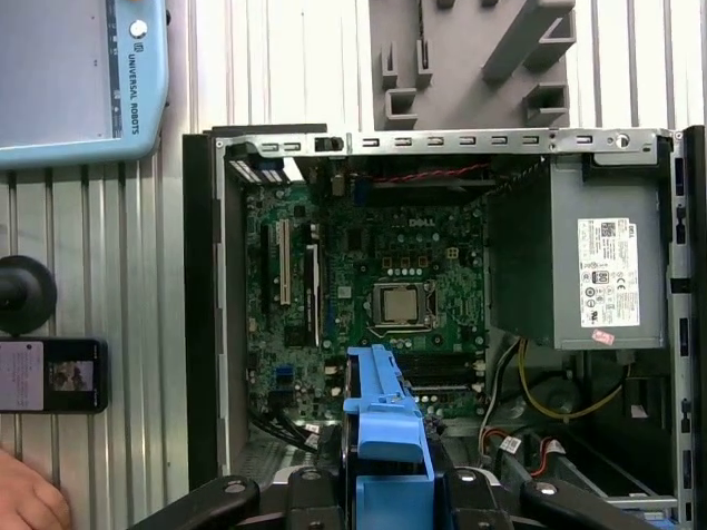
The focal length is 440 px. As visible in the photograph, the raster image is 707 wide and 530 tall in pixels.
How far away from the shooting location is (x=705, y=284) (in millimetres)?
298

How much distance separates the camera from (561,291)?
313mm

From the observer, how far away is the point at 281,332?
450mm

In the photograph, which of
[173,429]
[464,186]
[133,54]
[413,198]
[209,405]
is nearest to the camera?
[209,405]

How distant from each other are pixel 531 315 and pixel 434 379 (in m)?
0.134

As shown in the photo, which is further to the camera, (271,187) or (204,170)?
(271,187)

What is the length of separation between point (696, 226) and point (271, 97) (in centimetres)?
39.9

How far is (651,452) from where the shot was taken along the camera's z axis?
329mm

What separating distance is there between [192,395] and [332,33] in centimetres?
39.2

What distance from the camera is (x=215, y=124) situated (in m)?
0.472

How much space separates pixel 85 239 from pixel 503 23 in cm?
50.2

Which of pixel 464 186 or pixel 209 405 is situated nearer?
pixel 209 405

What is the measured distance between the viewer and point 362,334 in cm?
45.0

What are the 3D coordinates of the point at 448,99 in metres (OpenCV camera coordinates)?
(0.100, -0.174, 0.464)

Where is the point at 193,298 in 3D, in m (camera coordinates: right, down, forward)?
(-0.108, 0.023, 0.297)

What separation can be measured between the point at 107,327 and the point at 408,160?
1.214 feet

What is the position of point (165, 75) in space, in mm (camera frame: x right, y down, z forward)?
(-187, -188, 435)

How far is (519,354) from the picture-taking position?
1.409 feet

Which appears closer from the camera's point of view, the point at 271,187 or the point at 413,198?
the point at 413,198

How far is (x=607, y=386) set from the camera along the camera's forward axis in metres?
0.416

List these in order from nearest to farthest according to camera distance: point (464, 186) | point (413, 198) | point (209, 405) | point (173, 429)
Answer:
point (209, 405)
point (464, 186)
point (413, 198)
point (173, 429)

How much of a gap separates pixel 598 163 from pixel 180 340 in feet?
1.372

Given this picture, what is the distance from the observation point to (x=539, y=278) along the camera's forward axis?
0.337m
